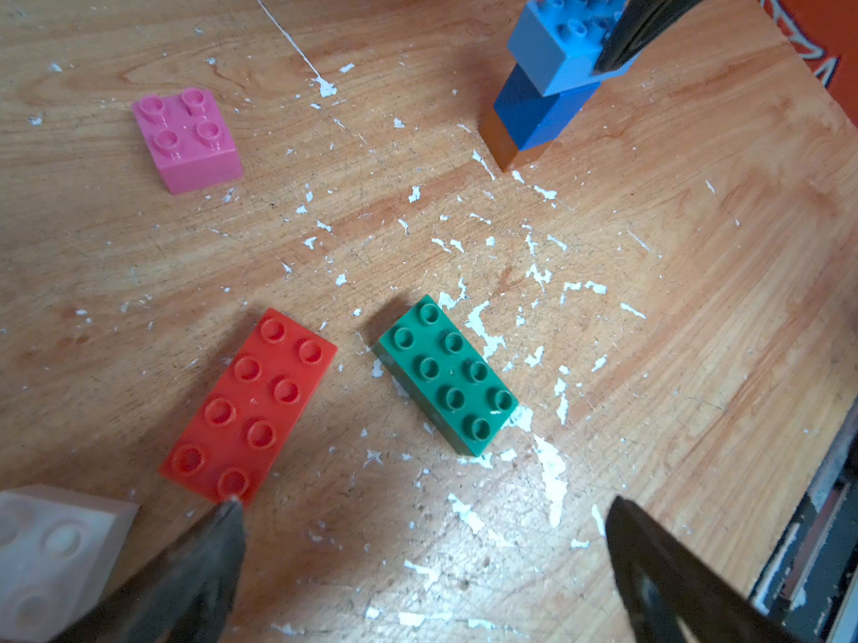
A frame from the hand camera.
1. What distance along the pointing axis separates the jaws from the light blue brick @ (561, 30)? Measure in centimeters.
about 13.1 centimeters
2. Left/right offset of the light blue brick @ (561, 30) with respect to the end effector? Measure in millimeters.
62 millimeters right
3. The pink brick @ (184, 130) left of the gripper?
yes
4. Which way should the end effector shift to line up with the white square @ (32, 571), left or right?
left
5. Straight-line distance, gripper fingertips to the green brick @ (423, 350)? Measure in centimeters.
about 7.4 centimeters
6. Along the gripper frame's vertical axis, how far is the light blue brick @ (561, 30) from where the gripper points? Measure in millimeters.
118 millimeters up
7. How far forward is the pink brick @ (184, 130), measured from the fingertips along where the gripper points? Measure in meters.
about 0.110 meters
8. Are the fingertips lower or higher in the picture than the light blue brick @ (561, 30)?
lower
